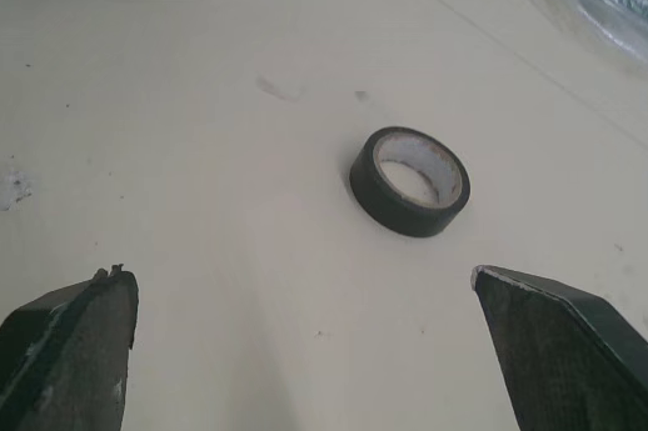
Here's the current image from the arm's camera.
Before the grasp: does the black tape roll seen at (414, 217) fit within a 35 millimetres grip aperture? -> no
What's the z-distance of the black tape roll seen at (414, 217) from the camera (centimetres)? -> 19.4
